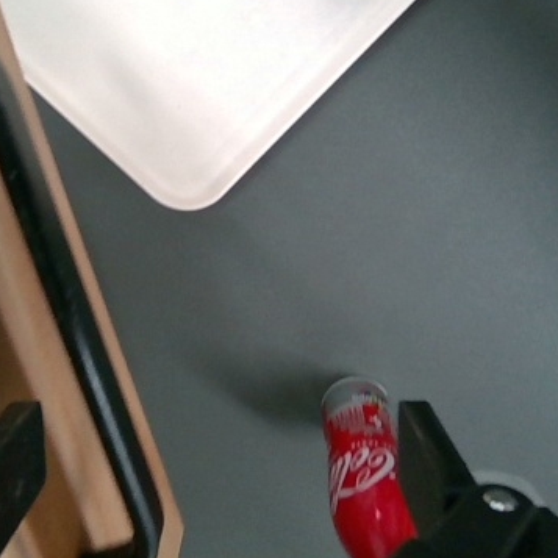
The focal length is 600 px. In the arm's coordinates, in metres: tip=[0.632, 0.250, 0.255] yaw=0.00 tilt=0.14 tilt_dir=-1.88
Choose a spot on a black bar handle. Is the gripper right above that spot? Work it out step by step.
Black bar handle: at (49, 282)
Spot straight below the gripper: (256, 181)
Error right in the picture ≈ -0.044 m
Error up in the picture ≈ 0.033 m (as if seen from straight overhead; perspective puts the point's pixel below the landing spot)
Picture right, in the arm's axes = (cos(yaw), sin(yaw)) = (cos(0.00), sin(0.00)) = (1.000, 0.000)
Picture up, in the arm's axes = (-sin(yaw), cos(yaw)) = (0.000, 1.000)
Move = error right * picture right + error up * picture up = -0.044 * (1.000, 0.000) + 0.033 * (0.000, 1.000) = (-0.044, 0.033) m
Target = tip + move = (0.632, 0.250) + (-0.044, 0.033) = (0.588, 0.283) m
Length of the move = sqrt((-0.044)^2 + 0.033^2) = 0.055 m
Lined up (within 0.02 m)? 0.055 >= 0.02, so no
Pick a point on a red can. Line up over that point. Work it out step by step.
Red can: at (357, 480)
Spot straight below the gripper: (256, 181)
Error right in the picture ≈ 0.060 m
Error up in the picture ≈ -0.160 m
Picture right, in the arm's axes = (cos(yaw), sin(yaw)) = (cos(0.00), sin(0.00)) = (1.000, 0.000)
Picture up, in the arm's axes = (-sin(yaw), cos(yaw)) = (0.000, 1.000)
Move = error right * picture right + error up * picture up = 0.060 * (1.000, 0.000) + (-0.160) * (0.000, 1.000) = (0.060, -0.160) m
Target = tip + move = (0.632, 0.250) + (0.060, -0.160) = (0.692, 0.090) m
Length of the move = sqrt(0.060^2 + (-0.160)^2) = 0.171 m
Lined up to begin with (within 0.02 m)? 0.171 >= 0.02, so no
